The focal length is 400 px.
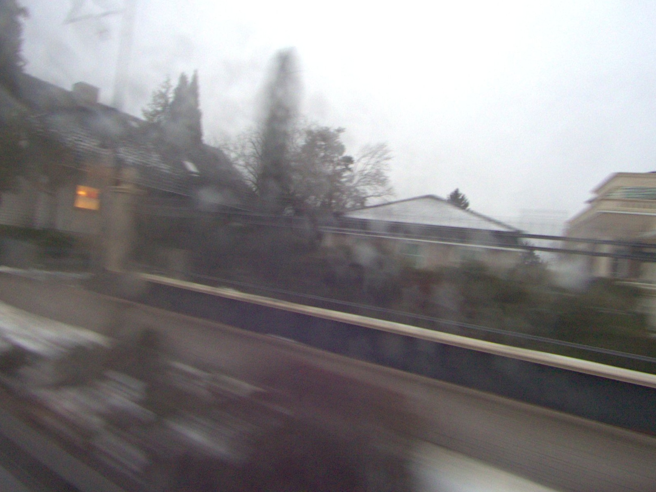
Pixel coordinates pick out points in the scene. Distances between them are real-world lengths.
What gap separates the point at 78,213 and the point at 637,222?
26.2 m

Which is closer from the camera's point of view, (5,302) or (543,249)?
(543,249)

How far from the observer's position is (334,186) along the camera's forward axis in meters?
19.7

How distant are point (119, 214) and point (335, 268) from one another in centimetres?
465

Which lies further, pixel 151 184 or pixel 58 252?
pixel 151 184

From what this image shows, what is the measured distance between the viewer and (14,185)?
14255 mm

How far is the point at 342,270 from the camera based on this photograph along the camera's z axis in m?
8.27

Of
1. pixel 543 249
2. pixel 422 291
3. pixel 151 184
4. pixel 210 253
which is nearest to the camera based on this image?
pixel 543 249

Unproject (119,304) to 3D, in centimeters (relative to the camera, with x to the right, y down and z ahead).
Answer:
(-396, 107, 757)

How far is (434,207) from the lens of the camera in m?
19.8

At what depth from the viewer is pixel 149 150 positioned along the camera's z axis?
73.7 feet

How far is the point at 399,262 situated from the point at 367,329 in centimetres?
261

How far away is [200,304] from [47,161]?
8.45m

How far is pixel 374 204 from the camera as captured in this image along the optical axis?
2009 centimetres

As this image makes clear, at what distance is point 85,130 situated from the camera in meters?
19.4

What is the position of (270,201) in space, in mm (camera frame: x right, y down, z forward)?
(-1128, -828, 7913)

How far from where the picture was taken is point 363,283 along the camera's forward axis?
8.12 m

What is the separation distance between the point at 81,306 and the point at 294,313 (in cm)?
382

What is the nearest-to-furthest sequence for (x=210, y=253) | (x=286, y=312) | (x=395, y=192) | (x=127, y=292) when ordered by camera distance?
(x=286, y=312)
(x=127, y=292)
(x=210, y=253)
(x=395, y=192)

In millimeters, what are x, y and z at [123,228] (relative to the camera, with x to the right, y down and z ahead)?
(-4257, -334, 8315)

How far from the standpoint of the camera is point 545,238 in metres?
4.89

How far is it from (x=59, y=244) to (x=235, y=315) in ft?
25.5

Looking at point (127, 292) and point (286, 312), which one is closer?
point (286, 312)
